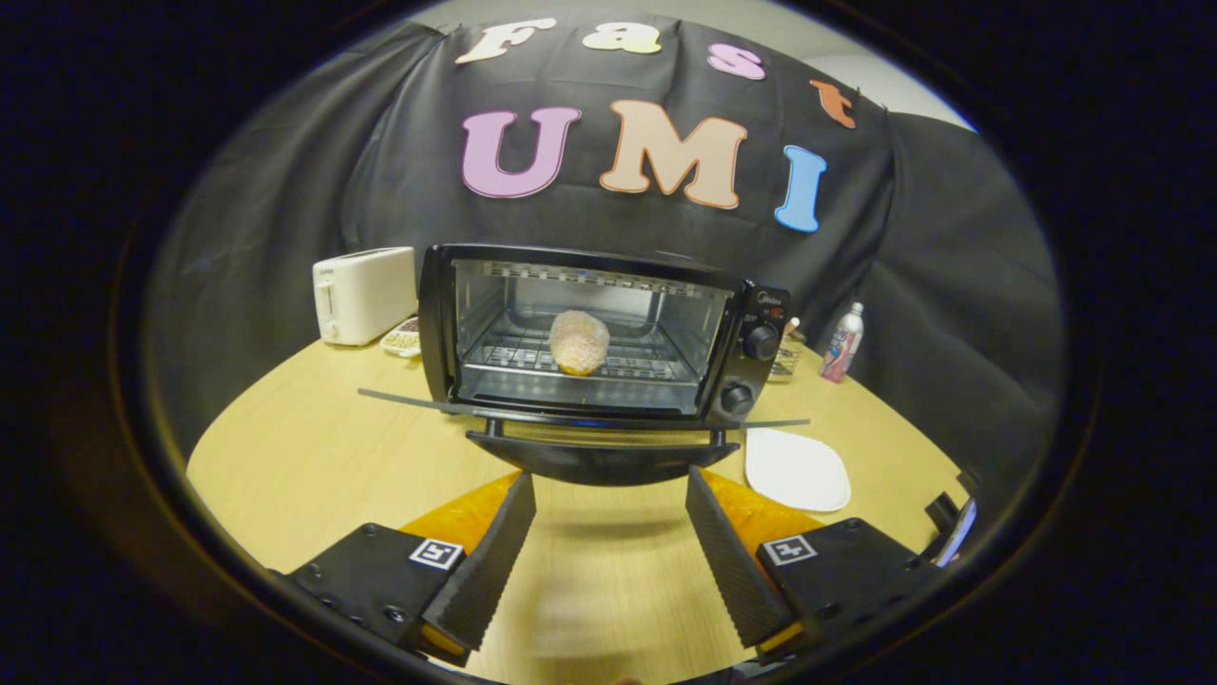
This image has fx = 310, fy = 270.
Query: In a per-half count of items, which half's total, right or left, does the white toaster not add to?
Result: Right
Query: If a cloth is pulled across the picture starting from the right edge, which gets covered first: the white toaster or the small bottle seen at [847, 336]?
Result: The small bottle
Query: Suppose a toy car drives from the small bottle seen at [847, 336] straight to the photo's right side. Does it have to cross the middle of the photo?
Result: No
